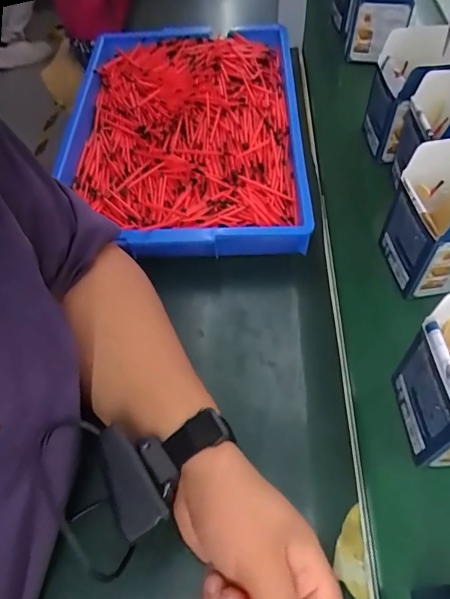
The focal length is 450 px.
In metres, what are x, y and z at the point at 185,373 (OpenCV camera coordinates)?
(-0.030, 0.058, 0.347)

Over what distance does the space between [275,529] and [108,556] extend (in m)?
0.129

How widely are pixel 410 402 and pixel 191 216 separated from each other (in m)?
0.279

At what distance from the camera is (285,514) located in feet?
0.909

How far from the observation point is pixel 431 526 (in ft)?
1.424

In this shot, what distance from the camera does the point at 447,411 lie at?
308 mm

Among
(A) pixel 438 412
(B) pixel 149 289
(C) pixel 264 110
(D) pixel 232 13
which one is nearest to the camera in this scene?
(A) pixel 438 412

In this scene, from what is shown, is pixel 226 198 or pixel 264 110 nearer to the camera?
pixel 226 198

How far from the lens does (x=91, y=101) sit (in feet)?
1.963

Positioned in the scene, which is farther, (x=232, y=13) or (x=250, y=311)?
(x=232, y=13)

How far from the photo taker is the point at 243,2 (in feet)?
2.788

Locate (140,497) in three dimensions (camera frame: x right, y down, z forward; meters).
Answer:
(-0.053, 0.124, 0.280)

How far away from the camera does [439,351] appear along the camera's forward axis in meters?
0.317

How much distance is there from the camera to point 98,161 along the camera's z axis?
0.557m

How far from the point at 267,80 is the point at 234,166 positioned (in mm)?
173

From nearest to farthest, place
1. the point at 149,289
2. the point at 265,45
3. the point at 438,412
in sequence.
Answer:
the point at 438,412 → the point at 149,289 → the point at 265,45

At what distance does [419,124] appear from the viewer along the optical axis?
0.455 metres

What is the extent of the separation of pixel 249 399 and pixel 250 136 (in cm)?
31.1

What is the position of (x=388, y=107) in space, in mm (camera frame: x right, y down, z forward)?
(200, -235, 548)

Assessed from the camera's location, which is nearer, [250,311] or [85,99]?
[250,311]

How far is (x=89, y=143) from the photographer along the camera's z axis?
57.6 cm

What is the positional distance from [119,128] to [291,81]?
22.7 centimetres

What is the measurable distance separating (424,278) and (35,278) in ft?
1.123
